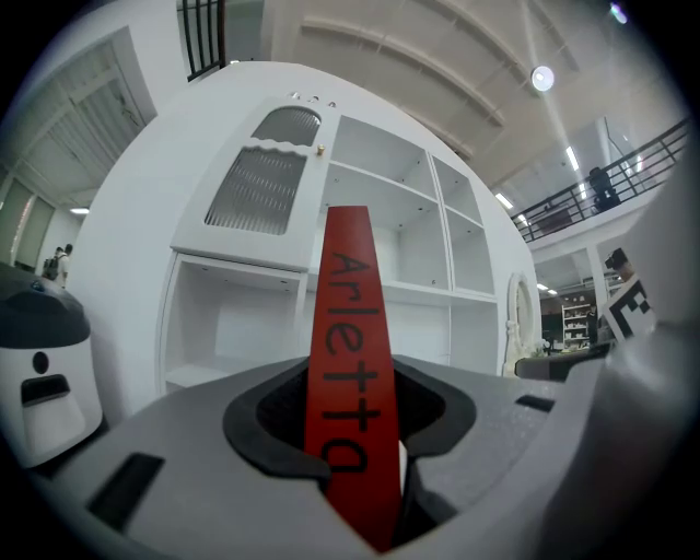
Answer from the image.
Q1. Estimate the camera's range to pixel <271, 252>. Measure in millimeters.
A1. Pixel <271, 252> sits 290 millimeters from the camera.

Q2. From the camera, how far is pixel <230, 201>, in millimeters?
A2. Pixel <230, 201> sits 289 millimeters from the camera.

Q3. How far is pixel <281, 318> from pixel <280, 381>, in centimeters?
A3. The distance of pixel <281, 318> from pixel <280, 381> is about 45.9 centimeters.

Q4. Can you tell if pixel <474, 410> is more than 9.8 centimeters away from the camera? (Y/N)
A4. N

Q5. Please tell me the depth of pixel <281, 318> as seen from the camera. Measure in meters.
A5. The distance between the lens and pixel <281, 318> is 0.487 meters.

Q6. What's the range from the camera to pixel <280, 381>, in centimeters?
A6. Pixel <280, 381> is at a depth of 7.1 centimeters.

